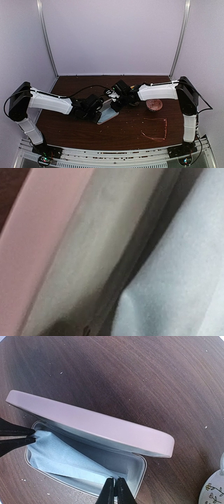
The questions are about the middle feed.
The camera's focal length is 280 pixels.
| camera distance pixel <157, 212> minus pixel <198, 266> (centimetres) | 2.3 |
| pixel <166, 275> depth value (centimetres) | 10.4 |
| depth at pixel <146, 285> (centimetres) | 10.3 |
